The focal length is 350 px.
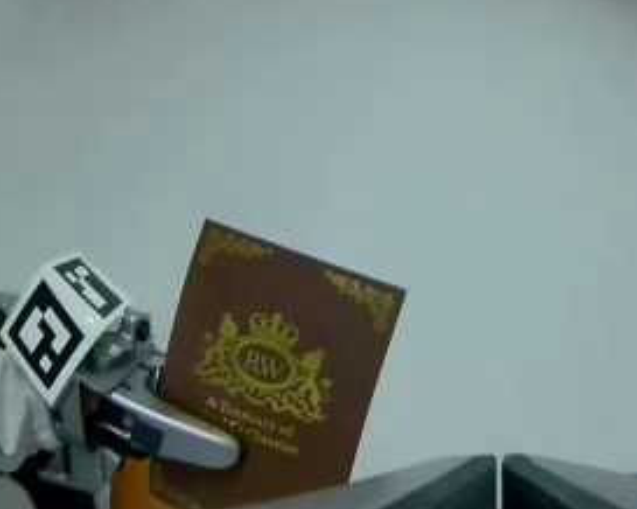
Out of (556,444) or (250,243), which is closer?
(250,243)

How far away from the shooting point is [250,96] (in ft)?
3.476

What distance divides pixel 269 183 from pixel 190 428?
808mm

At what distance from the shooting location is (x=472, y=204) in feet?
2.810

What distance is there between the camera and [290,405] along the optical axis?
24.8 cm

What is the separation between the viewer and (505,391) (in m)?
0.767

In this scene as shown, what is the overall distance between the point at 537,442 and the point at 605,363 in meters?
0.297

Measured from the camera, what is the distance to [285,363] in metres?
0.251

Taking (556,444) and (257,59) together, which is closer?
(556,444)

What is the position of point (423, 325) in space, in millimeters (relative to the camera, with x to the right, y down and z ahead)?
(249, 177, 844)

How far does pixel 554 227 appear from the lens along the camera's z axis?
0.791 metres

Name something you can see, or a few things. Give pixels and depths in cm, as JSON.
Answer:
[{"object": "book", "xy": [276, 363], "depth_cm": 25.3}]

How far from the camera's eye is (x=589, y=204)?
30.40 inches

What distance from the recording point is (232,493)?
25.1 centimetres

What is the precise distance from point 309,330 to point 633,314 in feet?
3.179

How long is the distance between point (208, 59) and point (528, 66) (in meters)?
0.982

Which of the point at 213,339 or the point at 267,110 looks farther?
the point at 267,110

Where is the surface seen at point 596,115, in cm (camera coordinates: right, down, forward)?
(78.3, -45.8, 80.1)
